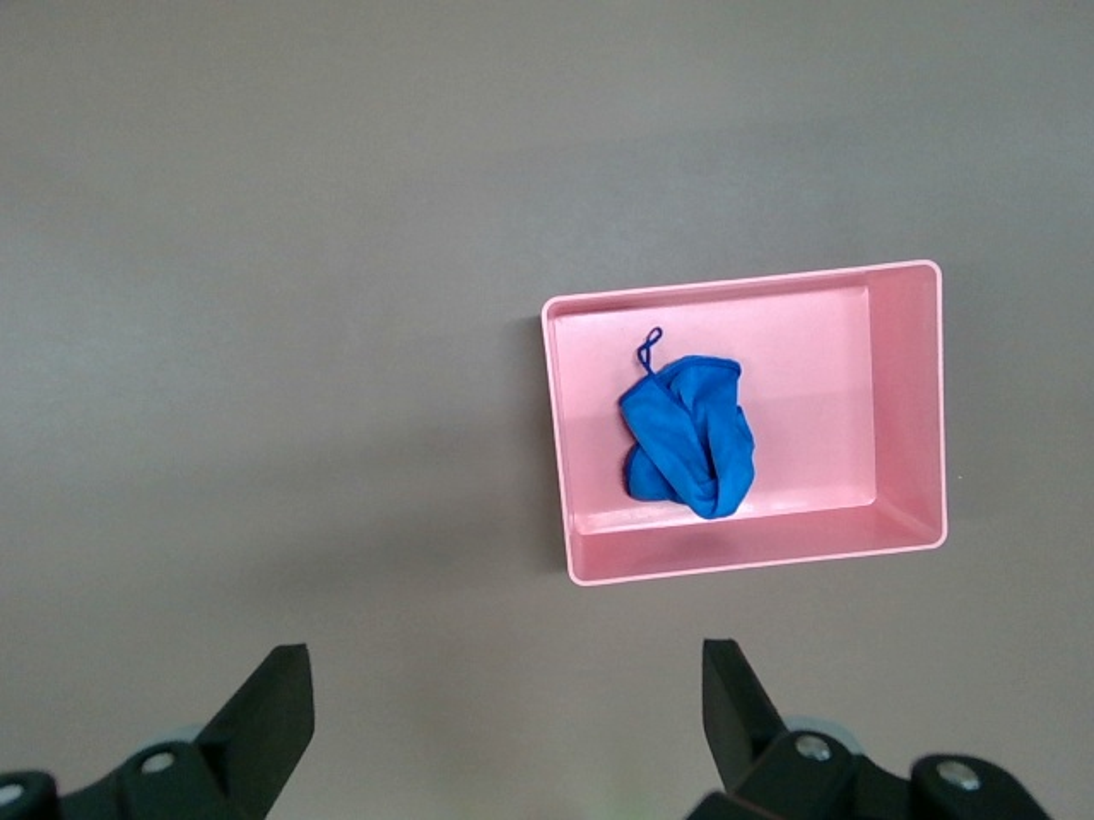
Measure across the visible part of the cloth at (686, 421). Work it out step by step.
Physical span ≈ 14.2 cm
Opposite edges: (681, 357), (694, 512)
Apparent span = √((694 - 681)² + (512 - 357)²) = 156 px
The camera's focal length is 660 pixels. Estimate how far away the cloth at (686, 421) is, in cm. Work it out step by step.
Distance from the camera = focal length · physical span / apparent span = 660 · 14.2 / 156 = 60.1 cm
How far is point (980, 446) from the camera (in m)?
0.636
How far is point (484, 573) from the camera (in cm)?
65.3
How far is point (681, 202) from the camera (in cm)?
60.3
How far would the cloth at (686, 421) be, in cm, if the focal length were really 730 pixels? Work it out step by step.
Distance from the camera = focal length · physical span / apparent span = 730 · 14.2 / 156 = 66.4 cm
